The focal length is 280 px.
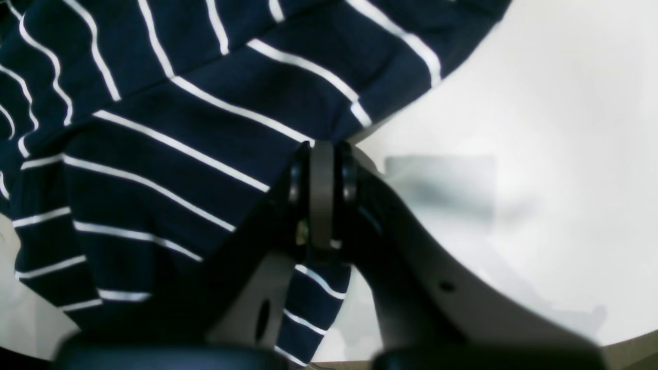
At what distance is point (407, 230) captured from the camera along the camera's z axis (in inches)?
2.80

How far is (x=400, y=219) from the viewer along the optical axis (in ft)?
0.25

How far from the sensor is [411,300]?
0.201ft

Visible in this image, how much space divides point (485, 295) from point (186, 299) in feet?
0.19

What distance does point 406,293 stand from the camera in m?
0.06

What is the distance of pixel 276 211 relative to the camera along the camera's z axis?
0.08 m

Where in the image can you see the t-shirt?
(179, 103)

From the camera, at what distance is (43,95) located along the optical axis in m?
0.15

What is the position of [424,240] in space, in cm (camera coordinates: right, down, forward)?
(2.3, 1.3, 6.8)

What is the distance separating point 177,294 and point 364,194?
0.05m

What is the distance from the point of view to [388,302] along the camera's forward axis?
7.4cm

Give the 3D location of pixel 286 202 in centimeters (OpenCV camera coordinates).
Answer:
(-1.3, 0.5, 8.2)

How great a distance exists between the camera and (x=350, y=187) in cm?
8.8

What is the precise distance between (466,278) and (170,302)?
58mm
